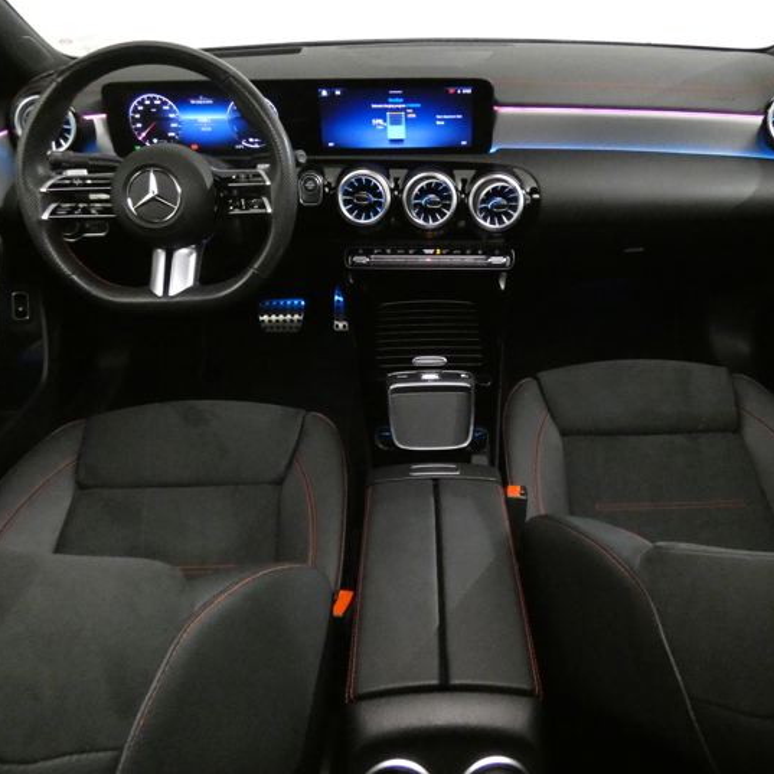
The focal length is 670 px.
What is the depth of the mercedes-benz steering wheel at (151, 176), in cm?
90.5
